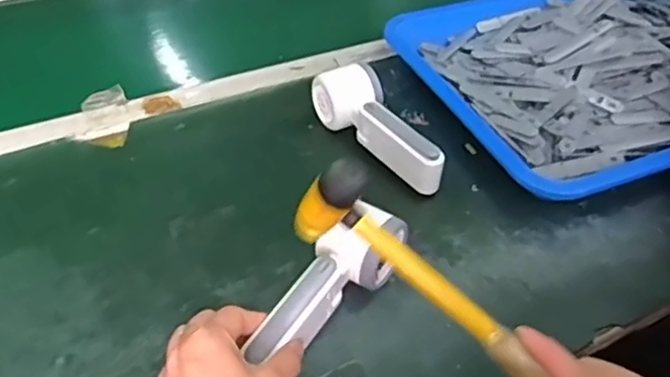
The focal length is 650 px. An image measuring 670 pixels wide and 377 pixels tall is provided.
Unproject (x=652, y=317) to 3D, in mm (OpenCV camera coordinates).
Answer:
(245, 100, 499)

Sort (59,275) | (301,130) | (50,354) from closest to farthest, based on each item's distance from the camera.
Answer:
(50,354) < (59,275) < (301,130)

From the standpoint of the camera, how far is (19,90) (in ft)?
3.276

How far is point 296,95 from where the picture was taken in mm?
675

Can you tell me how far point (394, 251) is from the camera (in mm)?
353

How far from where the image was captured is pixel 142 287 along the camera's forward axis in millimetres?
503

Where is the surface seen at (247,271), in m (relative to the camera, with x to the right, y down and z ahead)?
(-0.070, 0.067, 0.520)

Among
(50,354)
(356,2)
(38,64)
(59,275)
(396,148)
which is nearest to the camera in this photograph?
(50,354)

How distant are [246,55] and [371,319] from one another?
1.448 meters

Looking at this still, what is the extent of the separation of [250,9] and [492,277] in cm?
140.2

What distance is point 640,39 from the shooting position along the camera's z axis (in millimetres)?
728

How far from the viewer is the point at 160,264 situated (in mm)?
520

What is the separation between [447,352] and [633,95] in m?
0.363

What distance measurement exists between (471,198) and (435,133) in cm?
10.1

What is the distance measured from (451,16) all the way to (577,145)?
24.6 cm

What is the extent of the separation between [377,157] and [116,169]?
0.243 metres

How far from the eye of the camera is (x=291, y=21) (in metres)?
1.781

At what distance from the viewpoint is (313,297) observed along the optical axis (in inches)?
17.78

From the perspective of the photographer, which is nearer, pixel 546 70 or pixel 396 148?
pixel 396 148

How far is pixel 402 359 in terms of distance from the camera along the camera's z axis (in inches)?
18.27

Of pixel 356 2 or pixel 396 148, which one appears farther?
pixel 356 2

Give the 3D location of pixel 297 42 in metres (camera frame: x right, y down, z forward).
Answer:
(-0.104, -0.410, 1.814)

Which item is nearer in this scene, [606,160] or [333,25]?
[606,160]
